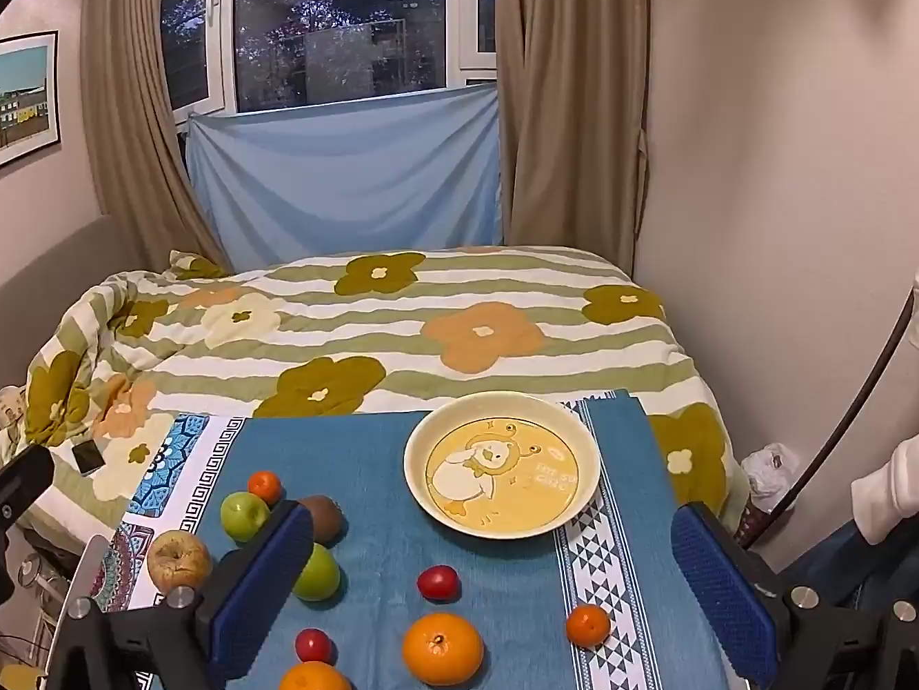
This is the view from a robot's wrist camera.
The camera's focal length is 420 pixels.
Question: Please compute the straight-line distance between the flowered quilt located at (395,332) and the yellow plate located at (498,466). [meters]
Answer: approximately 0.637 meters

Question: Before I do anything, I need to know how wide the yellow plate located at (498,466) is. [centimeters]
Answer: approximately 19.9 centimeters

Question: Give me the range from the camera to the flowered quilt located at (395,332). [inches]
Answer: approximately 39.4 inches

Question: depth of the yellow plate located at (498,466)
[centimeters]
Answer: approximately 45.1 centimeters

